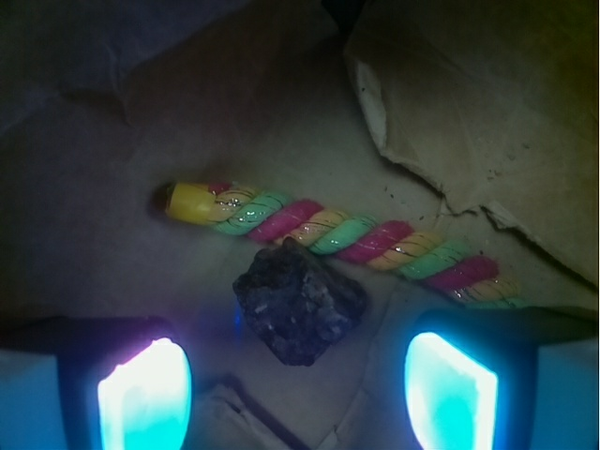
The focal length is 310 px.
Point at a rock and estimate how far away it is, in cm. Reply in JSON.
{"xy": [298, 304], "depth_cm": 8.8}
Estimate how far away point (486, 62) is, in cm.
12.5
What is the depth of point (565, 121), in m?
0.123
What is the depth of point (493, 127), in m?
0.126
